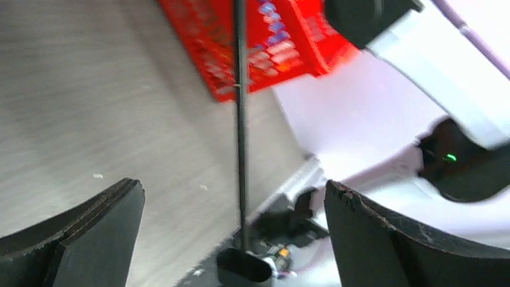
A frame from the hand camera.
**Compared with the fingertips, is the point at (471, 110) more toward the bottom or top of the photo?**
top

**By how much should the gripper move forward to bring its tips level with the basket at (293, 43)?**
351 millimetres

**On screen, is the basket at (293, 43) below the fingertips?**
no

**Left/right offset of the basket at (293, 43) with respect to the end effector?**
85 millimetres right

